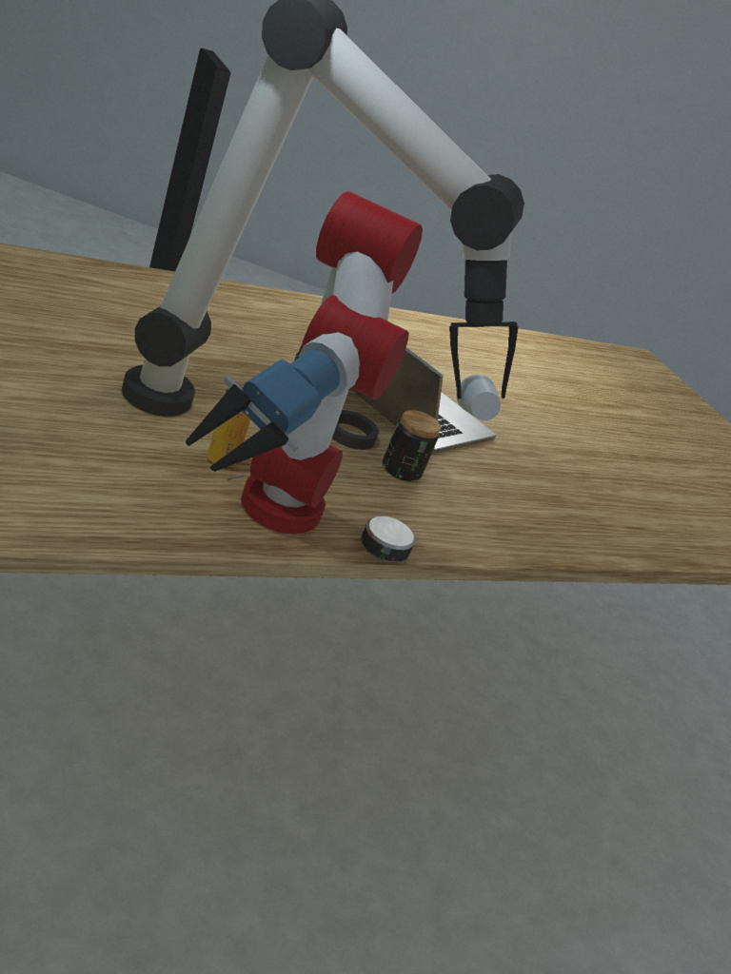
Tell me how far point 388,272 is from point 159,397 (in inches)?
22.67

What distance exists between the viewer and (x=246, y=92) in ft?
14.475

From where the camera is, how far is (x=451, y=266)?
4.710 m

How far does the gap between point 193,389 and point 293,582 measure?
3.874ft

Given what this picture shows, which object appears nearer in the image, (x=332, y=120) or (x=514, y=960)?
(x=514, y=960)

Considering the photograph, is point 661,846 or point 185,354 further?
point 661,846

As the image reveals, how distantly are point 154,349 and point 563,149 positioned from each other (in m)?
3.241

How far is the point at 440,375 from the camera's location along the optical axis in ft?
5.905

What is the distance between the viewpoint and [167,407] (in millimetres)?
1725

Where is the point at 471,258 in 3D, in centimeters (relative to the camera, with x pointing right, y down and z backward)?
(16.2, -35.0, -150.8)

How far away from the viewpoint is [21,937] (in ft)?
5.804

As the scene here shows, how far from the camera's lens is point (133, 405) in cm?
172.9

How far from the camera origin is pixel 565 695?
2851 millimetres

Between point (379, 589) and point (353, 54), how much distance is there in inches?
71.48

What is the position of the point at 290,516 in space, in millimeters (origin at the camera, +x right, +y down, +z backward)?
(-117, 46, -1551)

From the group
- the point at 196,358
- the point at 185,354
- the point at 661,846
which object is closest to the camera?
the point at 185,354

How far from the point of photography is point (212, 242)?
5.181ft

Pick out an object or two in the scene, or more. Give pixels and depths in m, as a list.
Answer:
- cup (480, 398): 1.558 m
- can (387, 539): 1.586 m
